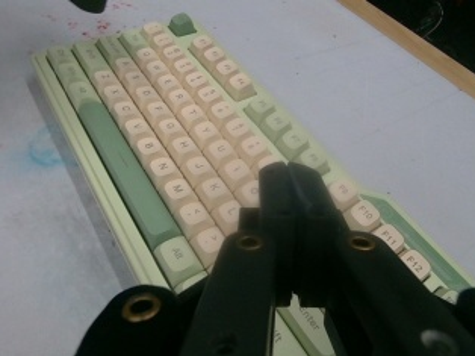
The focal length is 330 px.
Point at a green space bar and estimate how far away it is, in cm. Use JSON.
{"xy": [159, 229], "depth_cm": 17.4}
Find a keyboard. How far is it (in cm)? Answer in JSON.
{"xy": [176, 126], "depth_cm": 21.8}
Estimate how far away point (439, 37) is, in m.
1.710
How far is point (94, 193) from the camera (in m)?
0.195
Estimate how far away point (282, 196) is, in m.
0.092
